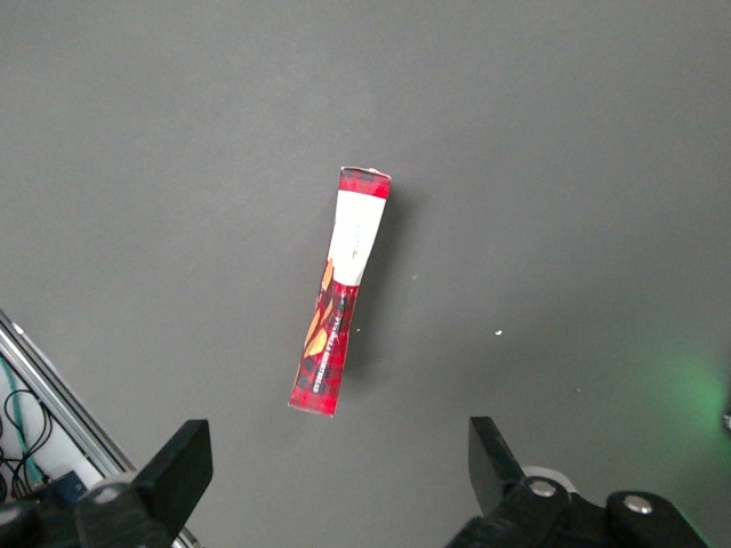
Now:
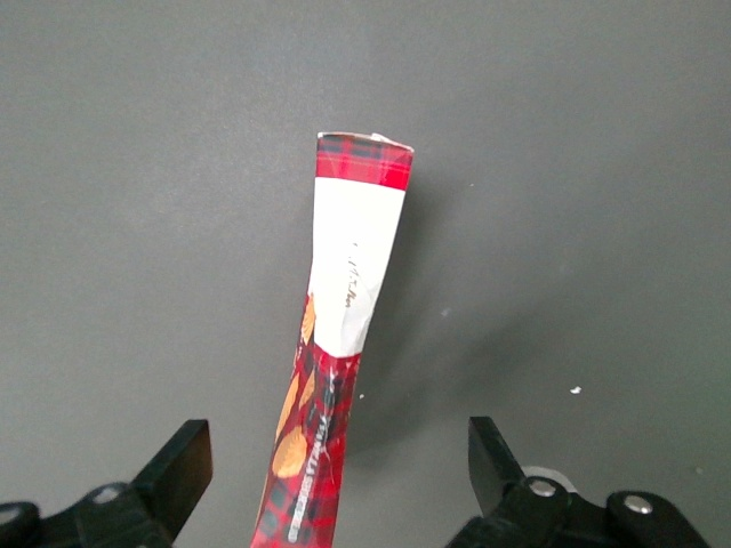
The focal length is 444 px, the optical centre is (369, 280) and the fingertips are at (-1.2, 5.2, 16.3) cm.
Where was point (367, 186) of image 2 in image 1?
[365, 196]
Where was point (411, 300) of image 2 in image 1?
[393, 267]
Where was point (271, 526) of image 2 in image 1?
[304, 383]
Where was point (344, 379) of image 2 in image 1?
[349, 298]
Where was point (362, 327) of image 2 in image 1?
[360, 270]
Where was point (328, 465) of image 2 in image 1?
[338, 346]
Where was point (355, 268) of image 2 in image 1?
[358, 239]
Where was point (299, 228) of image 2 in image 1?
[324, 218]
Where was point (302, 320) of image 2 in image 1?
[322, 277]
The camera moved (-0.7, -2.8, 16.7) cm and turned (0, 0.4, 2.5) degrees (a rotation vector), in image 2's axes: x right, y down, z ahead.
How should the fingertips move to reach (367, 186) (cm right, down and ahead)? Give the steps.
Same point in image 1: (365, 196)
Lens distortion: small, but there's too little parallax to triangulate reliably
Depth: about 18.3 cm
Right of the camera = (x - centre x) * depth / focal length = (367 - 369) * 18.3 / 444 = -0.1 cm
Down from the camera = (y - centre y) * depth / focal length = (186 - 280) * 18.3 / 444 = -3.9 cm
Offset = (right, down, depth) - fingertips = (-0.1, -3.9, 18.3) - (-1.2, 5.2, 16.3) = (1.1, -9.1, 2.0) cm
Would the fingertips close on that exact spot? no
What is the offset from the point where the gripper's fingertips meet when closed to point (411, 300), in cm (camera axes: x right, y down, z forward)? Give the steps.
Same point in image 1: (393, 267)
Lens distortion: small
With the camera's turn undone = (393, 267) rotated by (0, -0.4, -2.5) degrees = (389, 266)
Shift in y = 266 - 300 = -34 px
Pixels from centre = 266 - 280 = -14 px
Depth = (focal length * move down - pixels from centre * move ahead) / shift = (444 * (-2.8) - (-14) * 16.7) / (-34) = (-1243.2 - (-233.8)) / (-34) = -1009.4 / (-34) = 29.7 cm
Right of the camera = (x - centre x) * depth / focal length = (411 - 369) * 29.7 / 444 = 2.8 cm
Down from the camera = (y - centre y) * depth / focal length = (300 - 280) * 29.7 / 444 = 1.3 cm
Offset = (right, down, depth) - fingertips = (2.8, 1.3, 29.7) - (-1.2, 5.2, 16.3) = (4.0, -3.9, 13.4) cm
Would the fingertips close on that exact spot? no
